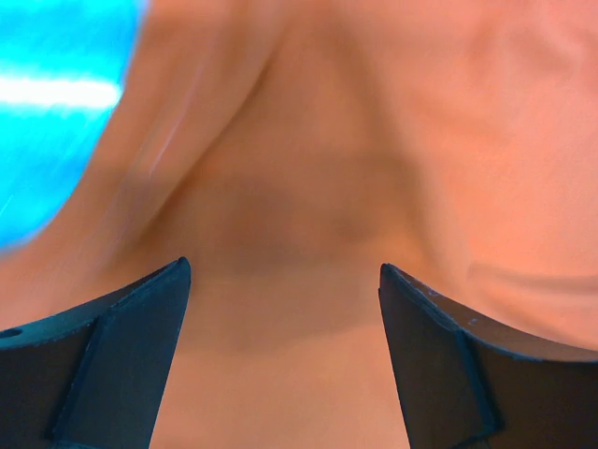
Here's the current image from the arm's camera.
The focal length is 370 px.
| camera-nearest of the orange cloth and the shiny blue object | the shiny blue object |
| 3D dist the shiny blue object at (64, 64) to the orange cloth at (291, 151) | 0.090 m |
